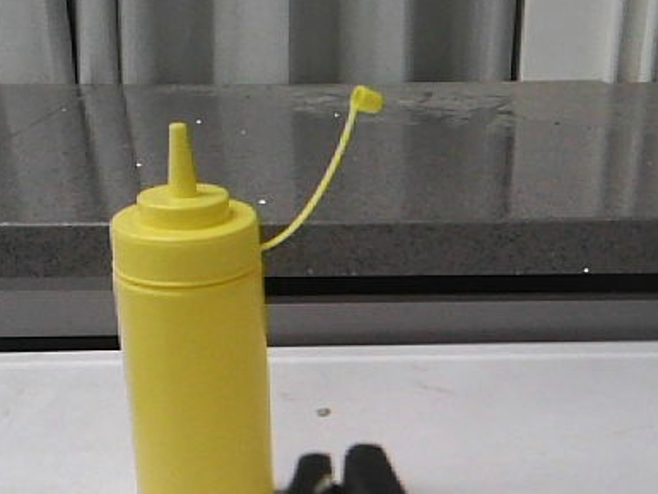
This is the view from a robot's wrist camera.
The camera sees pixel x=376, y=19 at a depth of 45.6 inches.
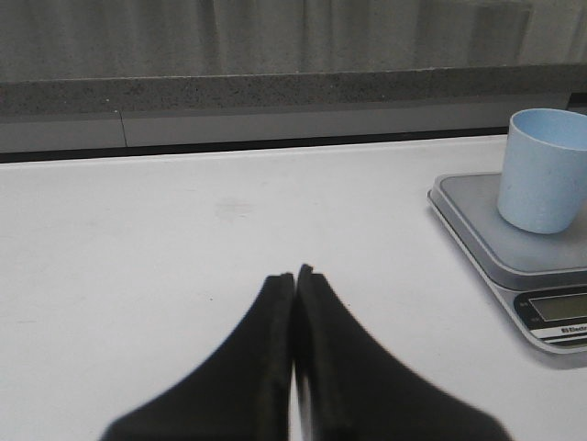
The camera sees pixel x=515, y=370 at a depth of 11.9 inches.
